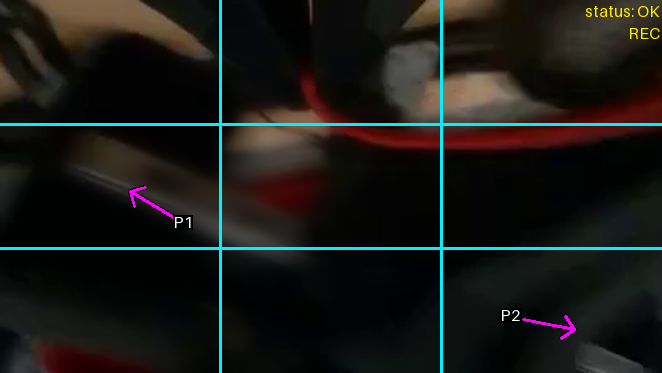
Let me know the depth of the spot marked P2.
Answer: ~10.4 centimeters
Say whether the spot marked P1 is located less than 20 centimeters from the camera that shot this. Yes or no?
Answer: yes
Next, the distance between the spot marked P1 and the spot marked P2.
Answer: ~8.8 centimeters
